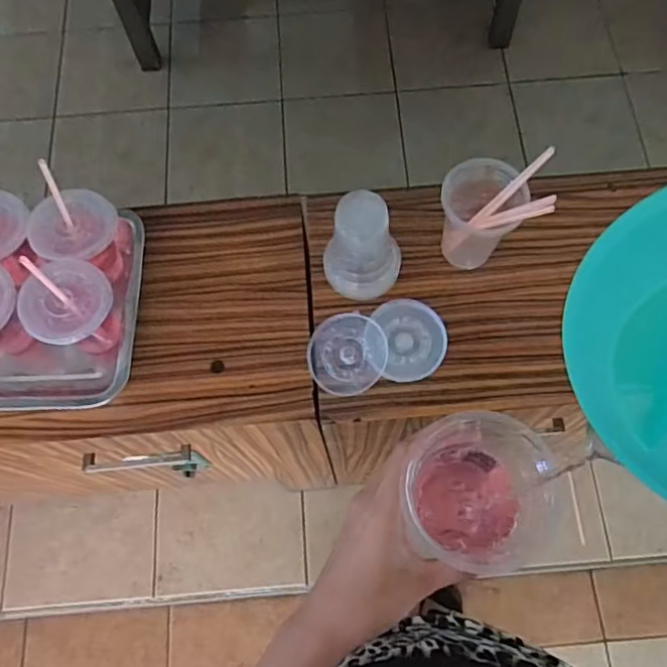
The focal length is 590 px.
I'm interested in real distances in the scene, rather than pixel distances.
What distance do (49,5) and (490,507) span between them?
195.0 cm

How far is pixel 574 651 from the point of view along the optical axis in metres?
1.17

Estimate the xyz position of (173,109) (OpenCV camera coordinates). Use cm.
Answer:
(-41.7, -58.5, 158.8)

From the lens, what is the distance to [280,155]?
1520 millimetres

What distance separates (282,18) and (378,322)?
4.359ft

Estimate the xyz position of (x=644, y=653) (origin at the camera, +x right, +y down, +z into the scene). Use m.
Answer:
(0.632, 0.651, 1.171)

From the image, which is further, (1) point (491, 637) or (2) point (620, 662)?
(2) point (620, 662)

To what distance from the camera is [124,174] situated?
1499 mm

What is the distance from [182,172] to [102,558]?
3.016ft

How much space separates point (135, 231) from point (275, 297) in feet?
0.60

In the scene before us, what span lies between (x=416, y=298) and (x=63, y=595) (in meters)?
0.94

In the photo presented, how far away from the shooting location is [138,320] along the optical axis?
684 millimetres

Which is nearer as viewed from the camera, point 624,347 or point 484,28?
point 624,347

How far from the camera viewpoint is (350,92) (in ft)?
5.21

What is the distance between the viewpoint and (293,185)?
4.898 ft

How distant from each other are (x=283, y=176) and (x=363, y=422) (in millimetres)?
975

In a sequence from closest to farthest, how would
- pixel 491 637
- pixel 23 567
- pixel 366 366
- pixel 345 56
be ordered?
pixel 491 637, pixel 366 366, pixel 23 567, pixel 345 56

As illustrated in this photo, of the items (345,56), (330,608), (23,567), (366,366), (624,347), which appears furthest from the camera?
(345,56)

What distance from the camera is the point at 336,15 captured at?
167.4cm

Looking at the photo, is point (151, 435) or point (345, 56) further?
point (345, 56)

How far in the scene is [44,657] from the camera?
1.18 meters

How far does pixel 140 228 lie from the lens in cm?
72.4

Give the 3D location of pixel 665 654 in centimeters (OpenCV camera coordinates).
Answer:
(67.4, 65.2, 116.8)
